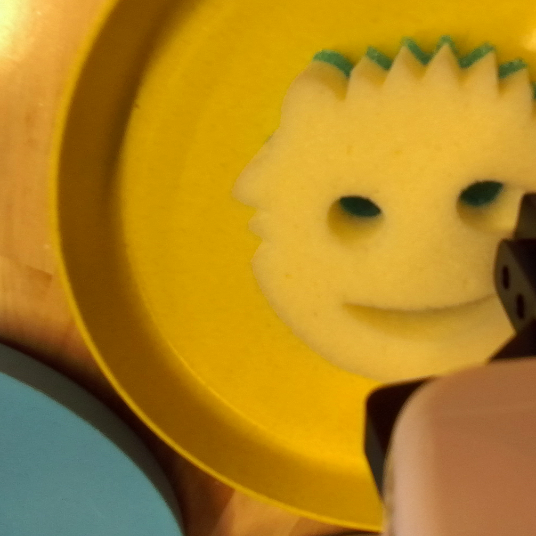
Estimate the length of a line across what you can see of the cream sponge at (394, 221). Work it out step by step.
Real size ≈ 10.0 cm
Endpoints: (314, 351), (497, 55)
Apparent size = √((497 - 314)² + (351 - 55)²) = 348 px
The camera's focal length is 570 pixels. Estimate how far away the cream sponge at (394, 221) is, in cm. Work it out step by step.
Depth = focal length × real size / apparent size = 570 × 10.0 / 348 = 16.4 cm
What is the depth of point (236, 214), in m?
0.20
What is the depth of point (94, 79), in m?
0.16
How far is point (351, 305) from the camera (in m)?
0.17
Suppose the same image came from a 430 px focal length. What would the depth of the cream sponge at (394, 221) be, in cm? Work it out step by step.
Depth = focal length × real size / apparent size = 430 × 10.0 / 348 = 12.4 cm
